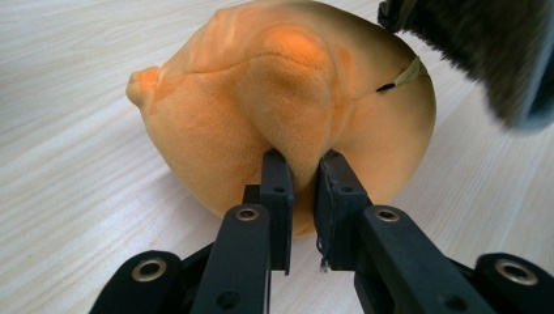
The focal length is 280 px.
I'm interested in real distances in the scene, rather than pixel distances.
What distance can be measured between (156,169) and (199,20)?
0.17 metres

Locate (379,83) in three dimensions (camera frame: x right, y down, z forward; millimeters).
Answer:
(38, -28, 106)

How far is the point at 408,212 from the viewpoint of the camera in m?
0.19

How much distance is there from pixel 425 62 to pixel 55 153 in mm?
336

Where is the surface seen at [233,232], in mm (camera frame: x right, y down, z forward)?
(-10, 17, 65)

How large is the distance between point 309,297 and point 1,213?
0.547ft

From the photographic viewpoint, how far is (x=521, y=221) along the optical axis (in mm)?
206

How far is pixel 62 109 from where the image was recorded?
0.19m

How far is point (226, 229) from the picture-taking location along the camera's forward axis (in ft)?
0.21

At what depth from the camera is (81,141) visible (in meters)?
0.18

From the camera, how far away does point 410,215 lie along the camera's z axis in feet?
0.63

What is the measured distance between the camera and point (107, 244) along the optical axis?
5.83 inches

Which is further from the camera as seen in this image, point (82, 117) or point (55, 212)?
point (82, 117)

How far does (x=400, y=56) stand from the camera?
0.372 feet

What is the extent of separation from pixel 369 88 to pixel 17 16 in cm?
28.9

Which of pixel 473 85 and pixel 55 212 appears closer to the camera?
pixel 55 212

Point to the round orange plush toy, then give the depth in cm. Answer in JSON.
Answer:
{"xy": [288, 98], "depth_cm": 8.7}

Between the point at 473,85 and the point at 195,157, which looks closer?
the point at 195,157
